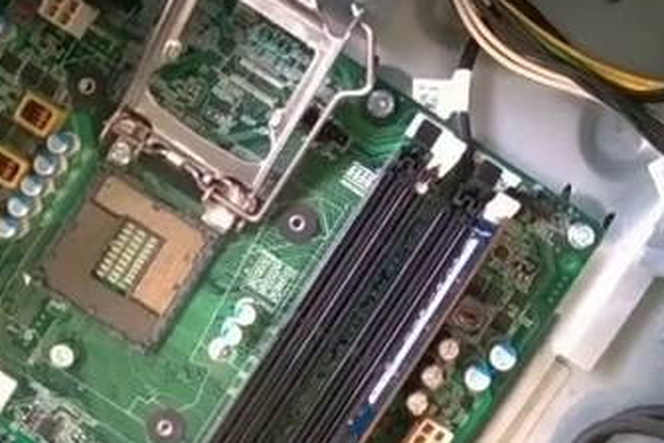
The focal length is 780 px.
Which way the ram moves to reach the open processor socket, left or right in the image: left.
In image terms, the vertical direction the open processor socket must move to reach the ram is down.
